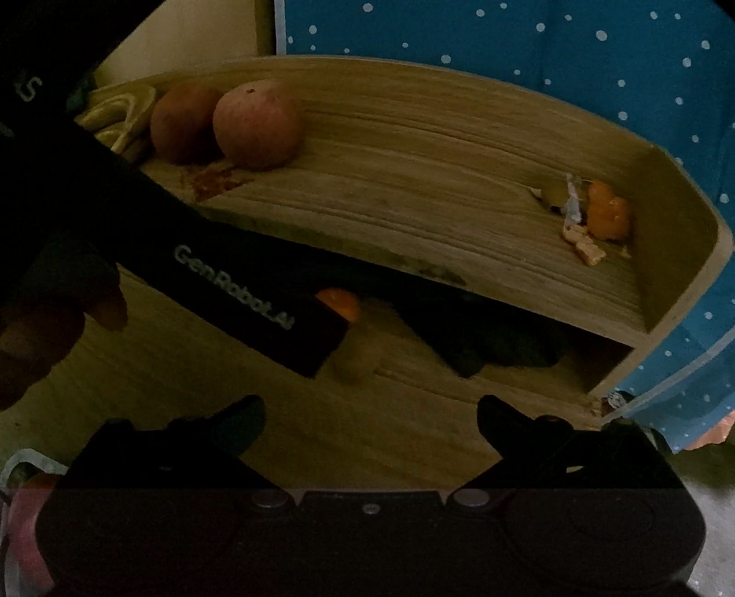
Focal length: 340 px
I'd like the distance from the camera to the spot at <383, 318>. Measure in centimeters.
Roughly 22.0 centimeters.
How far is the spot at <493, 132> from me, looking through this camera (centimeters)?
Approximately 19.1 centimeters.
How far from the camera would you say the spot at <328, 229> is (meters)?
Roughly 0.173 meters.
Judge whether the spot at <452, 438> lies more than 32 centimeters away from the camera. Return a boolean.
false
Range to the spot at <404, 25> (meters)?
Close to 0.163 meters.
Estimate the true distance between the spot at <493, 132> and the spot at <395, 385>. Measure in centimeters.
17.2 centimeters
